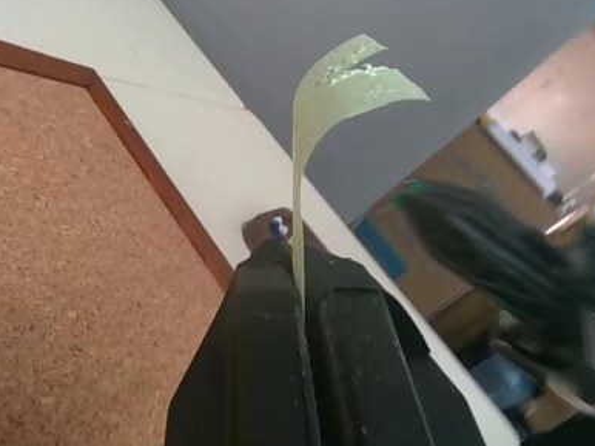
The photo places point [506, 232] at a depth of 26 cm.
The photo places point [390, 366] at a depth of 6 cm.
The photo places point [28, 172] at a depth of 23 cm.
